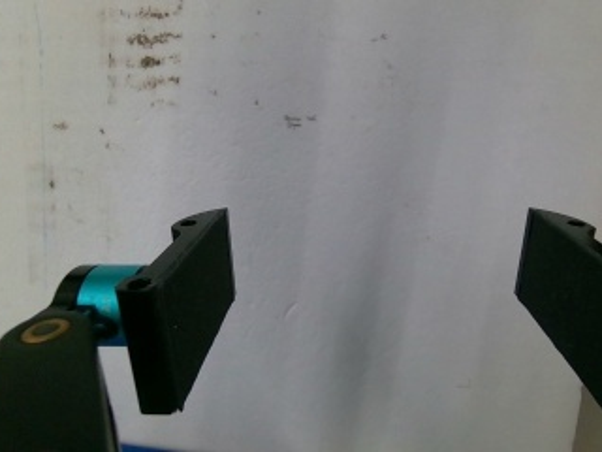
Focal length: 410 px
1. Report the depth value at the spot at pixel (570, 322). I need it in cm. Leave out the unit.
8.3
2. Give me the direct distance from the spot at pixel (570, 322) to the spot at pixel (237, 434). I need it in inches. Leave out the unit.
8.0
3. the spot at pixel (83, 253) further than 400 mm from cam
No.
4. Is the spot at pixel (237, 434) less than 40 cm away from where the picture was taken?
Yes.
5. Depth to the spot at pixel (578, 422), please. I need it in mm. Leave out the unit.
204
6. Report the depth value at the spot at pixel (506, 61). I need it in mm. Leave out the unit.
190
